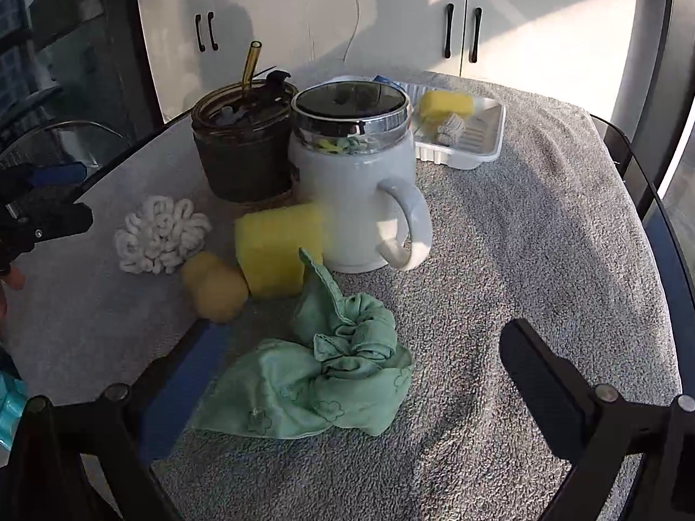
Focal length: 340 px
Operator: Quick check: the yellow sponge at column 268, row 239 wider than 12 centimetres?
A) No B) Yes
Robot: A)
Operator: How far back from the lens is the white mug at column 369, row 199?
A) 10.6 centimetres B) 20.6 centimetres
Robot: B)
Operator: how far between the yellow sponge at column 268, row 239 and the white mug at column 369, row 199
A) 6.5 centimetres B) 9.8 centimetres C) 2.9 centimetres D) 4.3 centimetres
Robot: A)
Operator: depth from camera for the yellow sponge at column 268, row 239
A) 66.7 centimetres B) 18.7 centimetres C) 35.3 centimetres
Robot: B)
